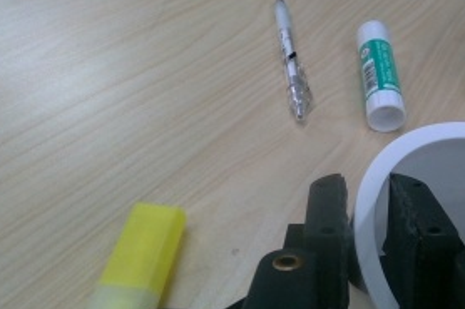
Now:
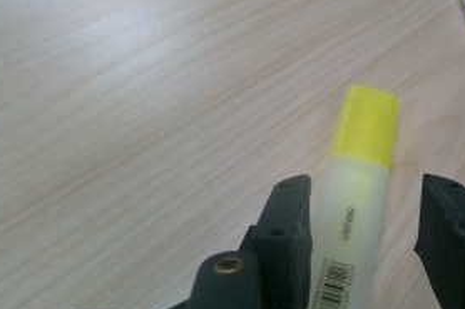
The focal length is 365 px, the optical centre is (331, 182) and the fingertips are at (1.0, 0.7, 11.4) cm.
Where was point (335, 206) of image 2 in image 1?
out of view
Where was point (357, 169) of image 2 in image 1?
[119, 297]
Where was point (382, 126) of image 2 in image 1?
[158, 244]
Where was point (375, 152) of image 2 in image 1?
[144, 274]
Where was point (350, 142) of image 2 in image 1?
[120, 269]
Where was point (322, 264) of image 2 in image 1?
out of view
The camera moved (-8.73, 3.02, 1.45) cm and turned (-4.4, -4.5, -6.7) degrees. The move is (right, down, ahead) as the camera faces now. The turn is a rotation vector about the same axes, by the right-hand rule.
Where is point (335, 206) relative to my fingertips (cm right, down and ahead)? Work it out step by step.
In image 1: out of view, so can't triangulate
Depth by eye ≈ 13.1 cm
Right of the camera = (x − centre x) × depth / focal length = (335 − 331) × 13.1 / 365 = 0.1 cm
Down from the camera = (y − centre y) × depth / focal length = (206 − 182) × 13.1 / 365 = 0.9 cm
Offset = (right, down, depth) − fingertips = (0.1, 0.9, 13.1) − (1.0, 0.7, 11.4) = (-0.9, 0.2, 1.7) cm
Would the fingertips close on that exact spot? no
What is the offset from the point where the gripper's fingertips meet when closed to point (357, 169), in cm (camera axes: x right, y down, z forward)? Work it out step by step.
In image 1: (119, 297)
Lens distortion: small
With the camera's turn undone = (119, 297) rotated by (4.4, 4.5, 6.7) degrees = (150, 241)
Shift in x = 150 − 357 = -207 px
Pixels from centre = 150 − 331 = -181 px
Depth = (focal length × move right − pixels from centre × move ahead) / shift = (365 × (-8.73) − (-181) × 1.45) / (-207) = (-3186.45 − (-262.45)) / (-207) = -2924 / (-207) = 14.1 cm
Right of the camera = (x − centre x) × depth / focal length = (357 − 331) × 14.1 / 365 = 1.0 cm
Down from the camera = (y − centre y) × depth / focal length = (169 − 182) × 14.1 / 365 = -0.5 cm
Offset = (right, down, depth) − fingertips = (1.0, -0.5, 14.1) − (1.0, 0.7, 11.4) = (0.0, -1.2, 2.7) cm
Would the fingertips close on that exact spot? no
